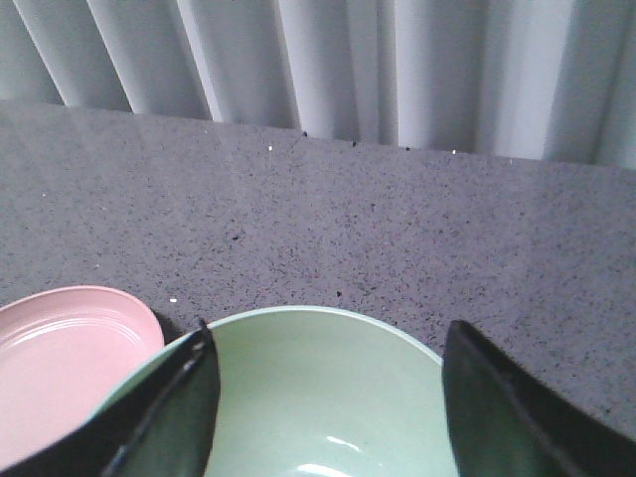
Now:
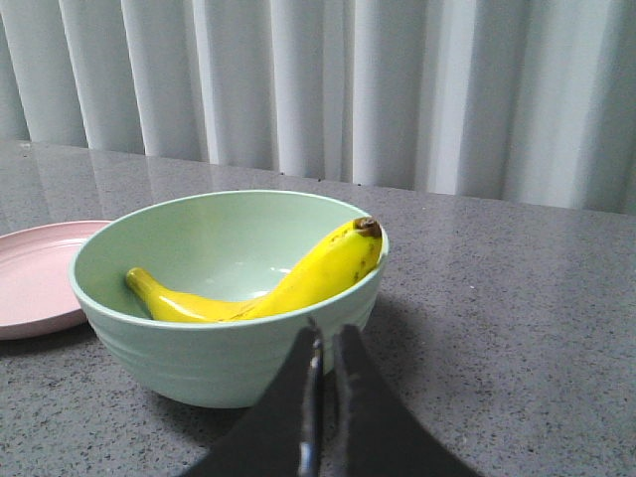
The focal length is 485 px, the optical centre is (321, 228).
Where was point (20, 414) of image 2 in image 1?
out of view
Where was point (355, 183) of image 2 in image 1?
[401, 146]
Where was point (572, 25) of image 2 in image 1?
out of view
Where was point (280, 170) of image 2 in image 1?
[302, 127]
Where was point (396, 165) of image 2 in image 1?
[455, 117]
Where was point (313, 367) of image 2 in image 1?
on the gripper
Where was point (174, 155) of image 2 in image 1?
[167, 109]
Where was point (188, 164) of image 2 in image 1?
[185, 125]
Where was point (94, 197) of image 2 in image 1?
[77, 203]
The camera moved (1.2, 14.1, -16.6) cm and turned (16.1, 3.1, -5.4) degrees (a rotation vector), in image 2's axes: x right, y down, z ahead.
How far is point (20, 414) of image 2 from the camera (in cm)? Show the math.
Same point in image 1: out of view, so can't triangulate
Estimated depth: about 30.8 cm
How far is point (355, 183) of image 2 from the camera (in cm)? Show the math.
Same point in image 1: (401, 146)
Lens distortion: small
With the camera's turn undone = (401, 146) rotated by (-16.1, -3.1, 5.4) degrees = (375, 290)
Parallax in y = 290 - 183 = 107 px
Pixels from centre = 290 - 228 = 62 px
Depth = (focal length * move down - pixels from centre * move ahead) / parallax = (485 * 14.1 - 62 * (-16.6)) / 107 = (6838.5 - (-1029.2)) / 107 = 7867.7 / 107 = 73.5 cm
